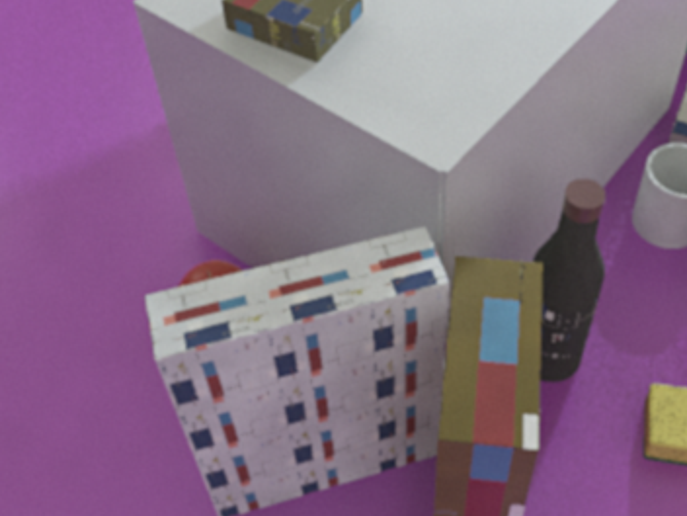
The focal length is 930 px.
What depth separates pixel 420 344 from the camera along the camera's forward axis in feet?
2.17

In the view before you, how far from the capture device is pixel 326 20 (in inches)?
26.67

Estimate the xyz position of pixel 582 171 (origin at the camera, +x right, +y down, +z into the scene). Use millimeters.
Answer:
(234, -85, 889)

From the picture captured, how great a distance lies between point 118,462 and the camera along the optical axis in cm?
83.0

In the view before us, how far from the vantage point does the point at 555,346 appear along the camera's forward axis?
31.53 inches

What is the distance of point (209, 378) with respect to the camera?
2.034ft

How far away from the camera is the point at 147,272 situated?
0.95 meters

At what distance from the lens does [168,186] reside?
1.02m

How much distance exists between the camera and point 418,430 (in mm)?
767

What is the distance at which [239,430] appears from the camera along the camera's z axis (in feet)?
2.25
